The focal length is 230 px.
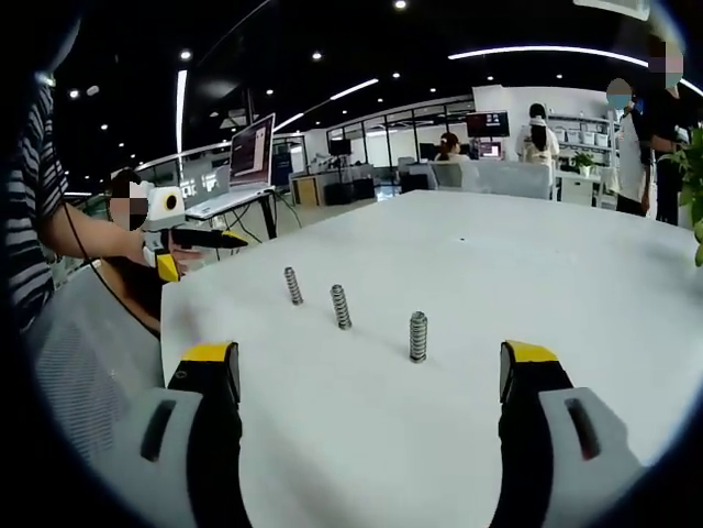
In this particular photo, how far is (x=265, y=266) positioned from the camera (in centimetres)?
53.1

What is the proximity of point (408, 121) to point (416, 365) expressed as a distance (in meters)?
6.14

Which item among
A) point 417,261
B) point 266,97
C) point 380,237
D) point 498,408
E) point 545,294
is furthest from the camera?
point 266,97

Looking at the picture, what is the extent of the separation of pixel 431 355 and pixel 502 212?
2.578ft

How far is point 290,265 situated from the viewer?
525 millimetres

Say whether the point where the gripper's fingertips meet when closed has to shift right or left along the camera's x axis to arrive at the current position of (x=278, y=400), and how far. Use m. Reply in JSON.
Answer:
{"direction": "left", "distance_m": 0.085}

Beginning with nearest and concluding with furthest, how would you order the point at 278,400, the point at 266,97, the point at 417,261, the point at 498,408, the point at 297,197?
the point at 498,408 → the point at 278,400 → the point at 417,261 → the point at 266,97 → the point at 297,197

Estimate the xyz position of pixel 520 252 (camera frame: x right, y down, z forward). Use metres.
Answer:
(0.360, 0.003, 0.442)

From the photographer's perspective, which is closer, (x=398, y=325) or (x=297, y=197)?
(x=398, y=325)

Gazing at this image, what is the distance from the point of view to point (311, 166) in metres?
5.23

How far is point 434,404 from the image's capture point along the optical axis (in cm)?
16.6

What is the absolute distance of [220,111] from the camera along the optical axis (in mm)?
3696

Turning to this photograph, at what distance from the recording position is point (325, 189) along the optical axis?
193.38 inches

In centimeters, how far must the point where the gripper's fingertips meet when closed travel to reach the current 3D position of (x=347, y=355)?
13.0

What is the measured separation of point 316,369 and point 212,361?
0.560ft

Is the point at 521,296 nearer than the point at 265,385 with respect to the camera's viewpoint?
No

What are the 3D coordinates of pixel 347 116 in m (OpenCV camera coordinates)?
(-0.368, -3.554, 5.406)

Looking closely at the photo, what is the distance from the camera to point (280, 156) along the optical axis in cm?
515.0

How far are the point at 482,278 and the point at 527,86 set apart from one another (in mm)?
5226

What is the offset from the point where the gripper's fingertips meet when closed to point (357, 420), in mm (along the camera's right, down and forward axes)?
(-8, 83, 35)

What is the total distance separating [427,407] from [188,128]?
6.06 m

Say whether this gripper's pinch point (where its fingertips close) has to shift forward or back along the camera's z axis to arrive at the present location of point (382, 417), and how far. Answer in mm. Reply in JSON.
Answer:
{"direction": "forward", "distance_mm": 36}

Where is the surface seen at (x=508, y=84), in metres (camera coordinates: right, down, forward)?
(3.071, -3.504, 3.201)

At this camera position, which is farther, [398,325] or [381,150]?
[381,150]

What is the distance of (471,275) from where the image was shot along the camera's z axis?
1.249ft

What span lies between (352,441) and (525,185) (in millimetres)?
1233

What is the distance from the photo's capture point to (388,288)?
37.7 centimetres
